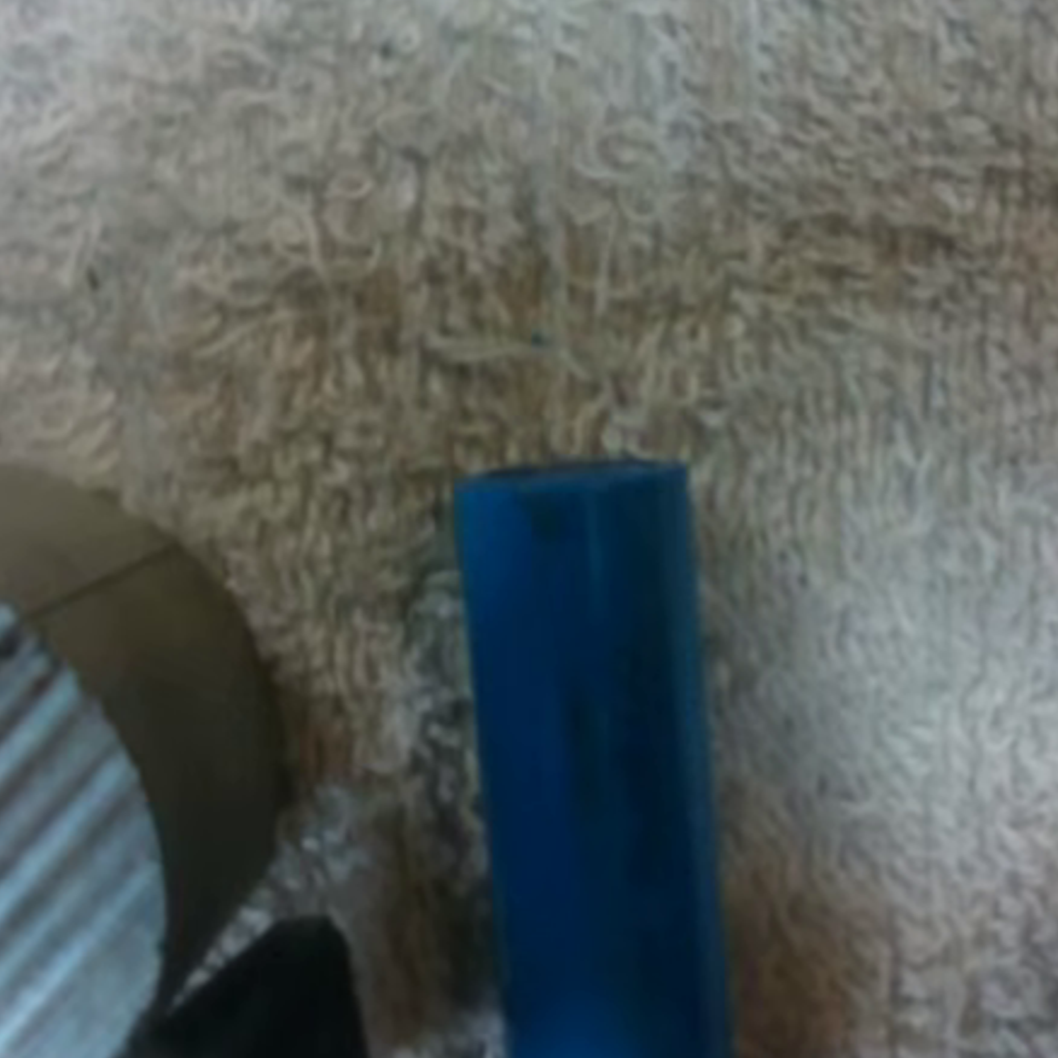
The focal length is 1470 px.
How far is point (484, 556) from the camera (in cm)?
10.4
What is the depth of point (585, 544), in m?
0.102
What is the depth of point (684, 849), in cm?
10.8
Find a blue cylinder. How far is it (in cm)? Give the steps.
Location: (576, 554)
Edges: (483, 800), (710, 783)
Apparent span = √((710 − 483)² + (800 − 783)²) = 228 px
True span ≈ 1.7 cm
Depth = focal length × true span ÷ apparent span = 1470 × 1.7 ÷ 228 = 11.0 cm
